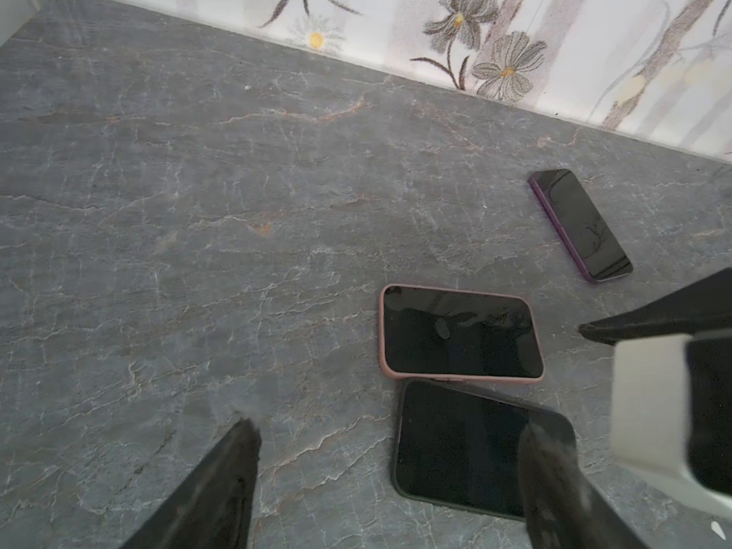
vertically in the picture, does the pink case @ <393, 374> go down or up to reach the purple-edged phone?

up

Relative to the pink case @ <393, 374>, is the purple-edged phone on the left or the right in the image?

right

To get the pink case @ <393, 374> over to the purple-edged phone, would it have to move closer to the camera or farther from the camera?

farther

